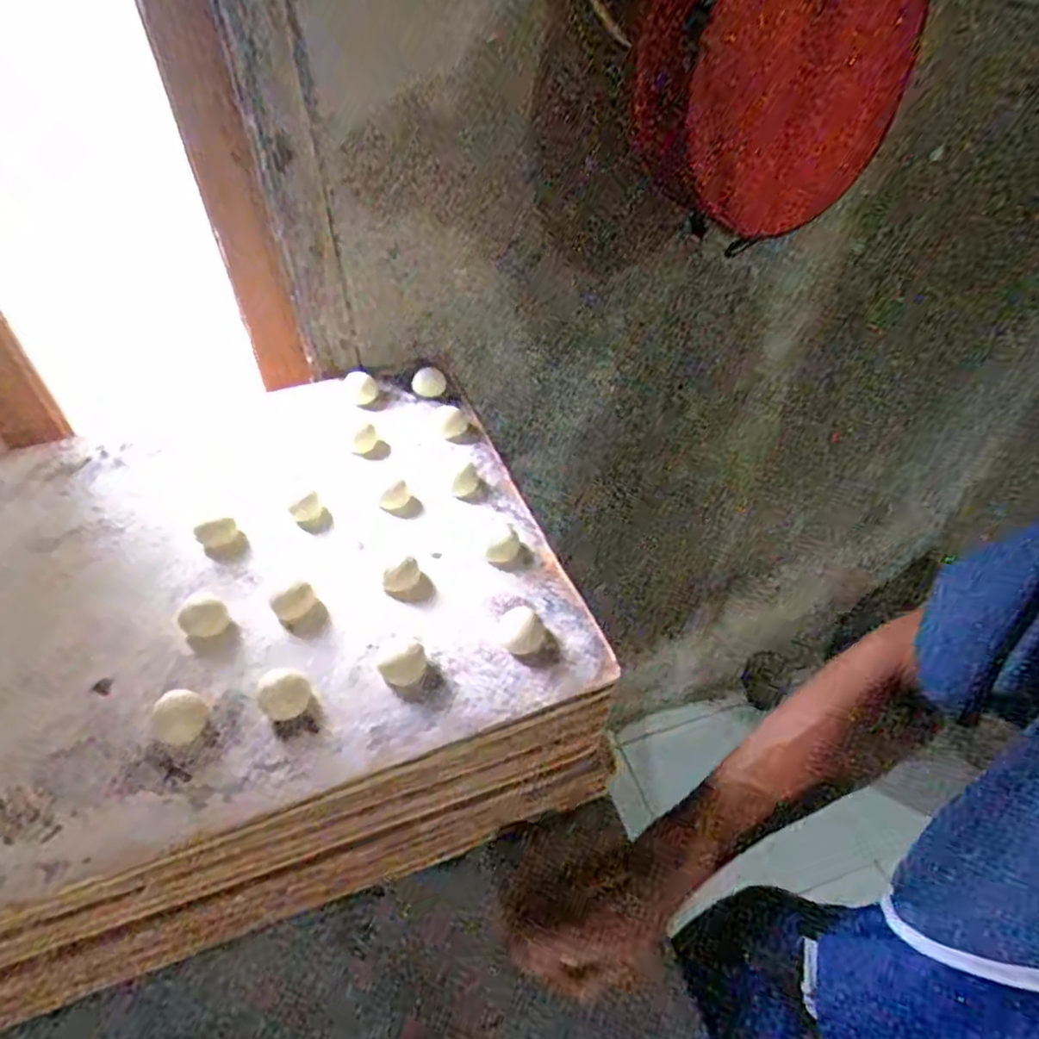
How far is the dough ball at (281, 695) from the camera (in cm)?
44.4
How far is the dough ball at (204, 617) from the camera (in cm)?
48.4
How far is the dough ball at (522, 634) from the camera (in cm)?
47.9
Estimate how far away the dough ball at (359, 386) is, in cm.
67.2
